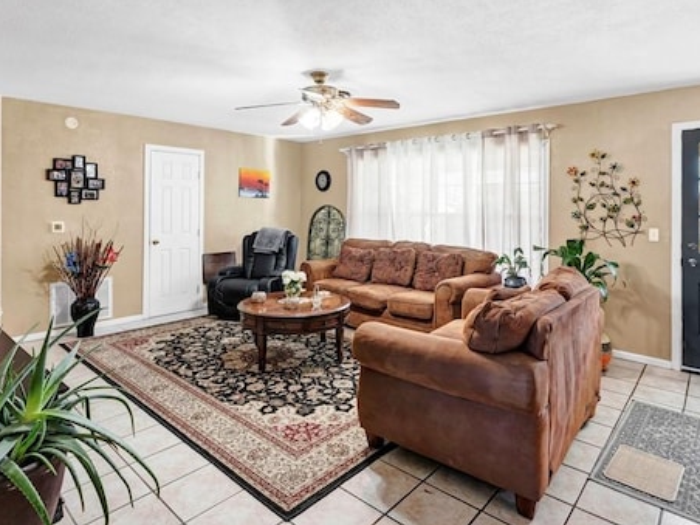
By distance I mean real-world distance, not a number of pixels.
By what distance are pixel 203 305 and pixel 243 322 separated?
7.92ft

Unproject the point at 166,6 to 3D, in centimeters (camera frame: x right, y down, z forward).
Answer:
(-99, -139, 237)

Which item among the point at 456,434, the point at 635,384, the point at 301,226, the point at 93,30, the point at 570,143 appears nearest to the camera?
the point at 456,434

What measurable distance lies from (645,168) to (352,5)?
3062mm

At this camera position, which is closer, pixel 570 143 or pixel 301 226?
pixel 570 143

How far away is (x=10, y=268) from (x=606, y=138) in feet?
19.3

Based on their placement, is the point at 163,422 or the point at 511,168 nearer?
the point at 163,422

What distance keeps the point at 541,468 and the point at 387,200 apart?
420 centimetres

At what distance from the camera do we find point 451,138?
201 inches

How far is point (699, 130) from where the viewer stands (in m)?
3.57

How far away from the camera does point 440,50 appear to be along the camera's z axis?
2.96 meters

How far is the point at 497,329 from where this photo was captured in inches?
79.4

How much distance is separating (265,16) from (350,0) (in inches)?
20.4

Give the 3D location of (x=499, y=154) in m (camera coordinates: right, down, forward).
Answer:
(1.64, -1.19, 4.76)

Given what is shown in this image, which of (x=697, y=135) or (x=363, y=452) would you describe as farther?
(x=697, y=135)

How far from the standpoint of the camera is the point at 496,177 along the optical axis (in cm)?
479

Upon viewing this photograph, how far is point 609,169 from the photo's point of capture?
403 cm

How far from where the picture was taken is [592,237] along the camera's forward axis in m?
4.20

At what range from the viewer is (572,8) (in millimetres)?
2304

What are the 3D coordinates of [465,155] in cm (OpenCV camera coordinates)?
(133, -123, 502)

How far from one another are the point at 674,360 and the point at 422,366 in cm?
292

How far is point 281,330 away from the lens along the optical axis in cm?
360

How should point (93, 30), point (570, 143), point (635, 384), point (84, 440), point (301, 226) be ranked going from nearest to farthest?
point (84, 440) < point (93, 30) < point (635, 384) < point (570, 143) < point (301, 226)
